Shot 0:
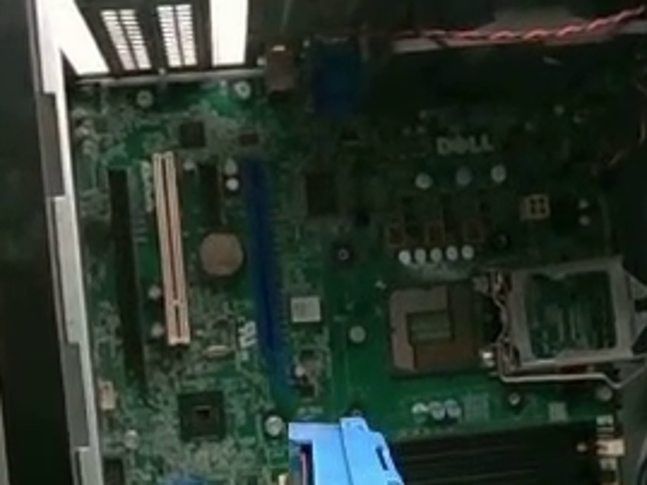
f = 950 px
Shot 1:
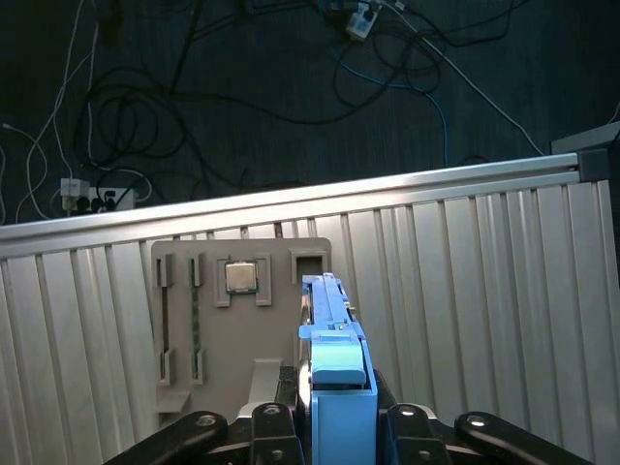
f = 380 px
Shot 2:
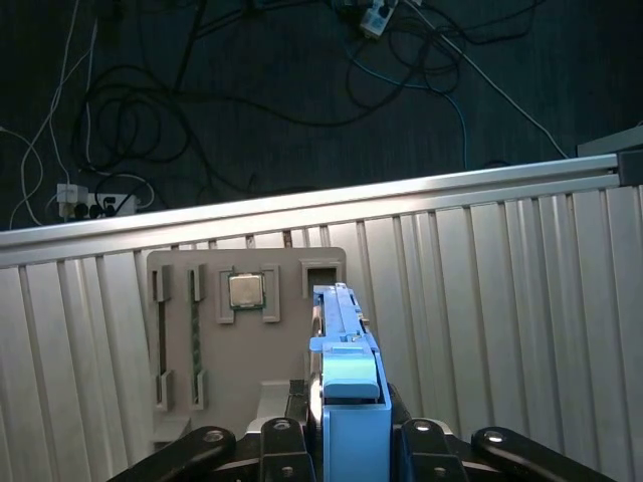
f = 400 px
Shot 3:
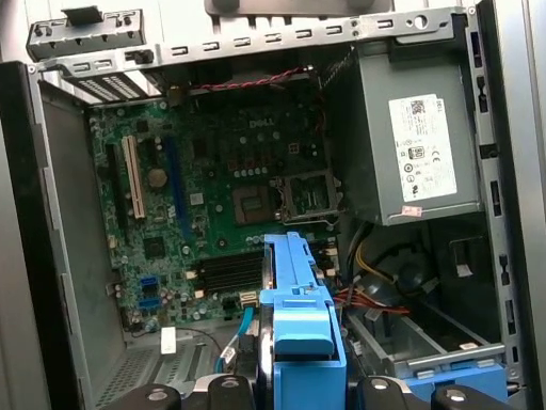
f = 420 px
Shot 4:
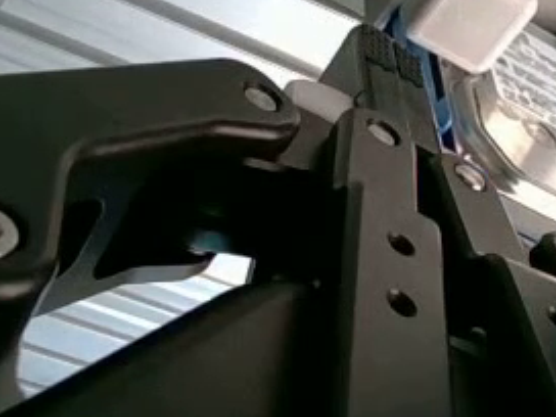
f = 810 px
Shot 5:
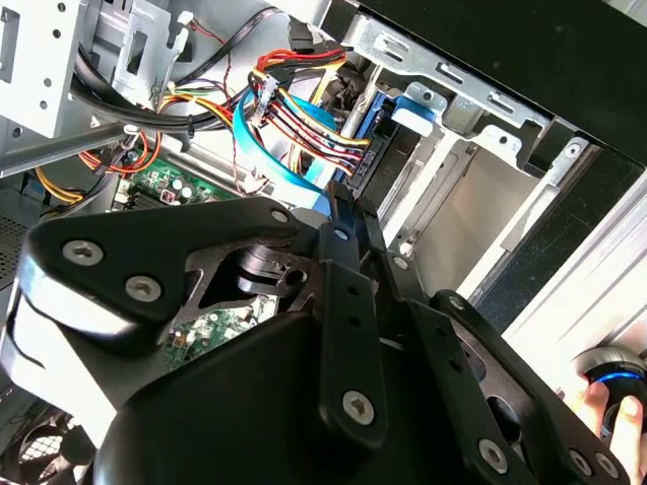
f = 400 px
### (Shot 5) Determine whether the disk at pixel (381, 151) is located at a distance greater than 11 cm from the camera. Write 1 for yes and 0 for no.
1

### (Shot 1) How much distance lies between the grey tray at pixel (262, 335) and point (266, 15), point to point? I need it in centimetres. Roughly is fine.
120

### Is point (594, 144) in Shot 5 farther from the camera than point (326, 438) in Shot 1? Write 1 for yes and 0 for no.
1

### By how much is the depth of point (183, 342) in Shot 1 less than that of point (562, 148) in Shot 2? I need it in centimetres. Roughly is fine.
89

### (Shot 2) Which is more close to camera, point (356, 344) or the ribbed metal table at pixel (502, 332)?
point (356, 344)

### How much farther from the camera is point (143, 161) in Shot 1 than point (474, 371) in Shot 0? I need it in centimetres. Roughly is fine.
82

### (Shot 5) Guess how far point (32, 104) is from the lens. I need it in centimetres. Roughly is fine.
17

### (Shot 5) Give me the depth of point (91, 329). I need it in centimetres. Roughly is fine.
7

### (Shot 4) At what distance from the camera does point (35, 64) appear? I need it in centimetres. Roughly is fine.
41

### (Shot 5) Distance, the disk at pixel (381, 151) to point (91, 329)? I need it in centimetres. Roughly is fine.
14

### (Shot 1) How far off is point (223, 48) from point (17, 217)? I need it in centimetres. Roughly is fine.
89

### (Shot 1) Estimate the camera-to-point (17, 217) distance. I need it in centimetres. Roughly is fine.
126

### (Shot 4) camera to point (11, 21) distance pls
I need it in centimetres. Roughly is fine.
39

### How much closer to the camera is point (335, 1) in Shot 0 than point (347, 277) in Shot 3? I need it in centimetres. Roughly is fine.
14

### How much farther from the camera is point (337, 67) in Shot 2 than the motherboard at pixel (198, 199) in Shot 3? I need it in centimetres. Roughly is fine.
82

